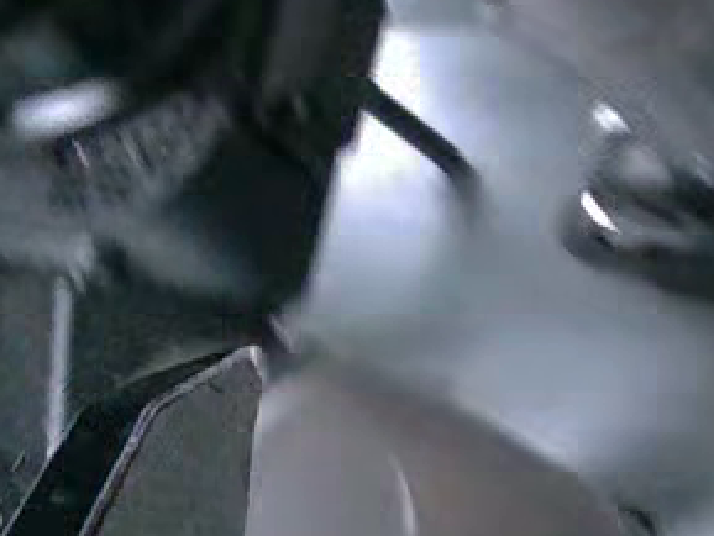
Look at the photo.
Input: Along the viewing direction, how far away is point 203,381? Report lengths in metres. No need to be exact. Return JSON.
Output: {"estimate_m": 0.10}
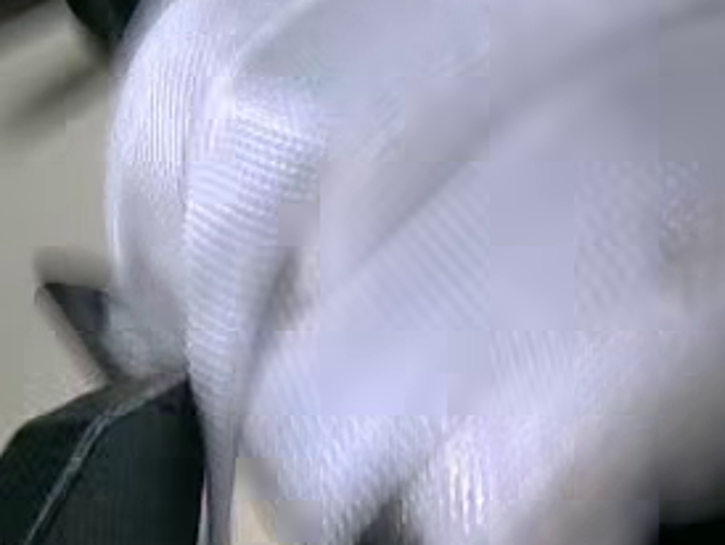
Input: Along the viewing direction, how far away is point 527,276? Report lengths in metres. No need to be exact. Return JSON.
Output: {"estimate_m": 0.07}
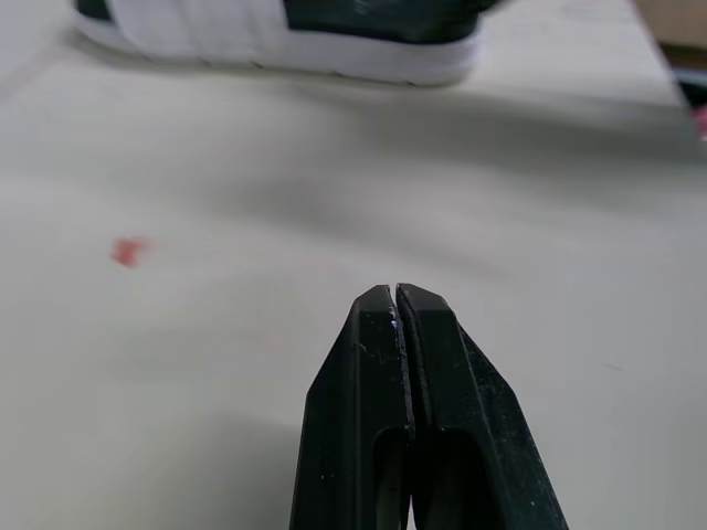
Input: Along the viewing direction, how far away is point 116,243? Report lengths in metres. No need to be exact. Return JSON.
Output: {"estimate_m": 0.18}
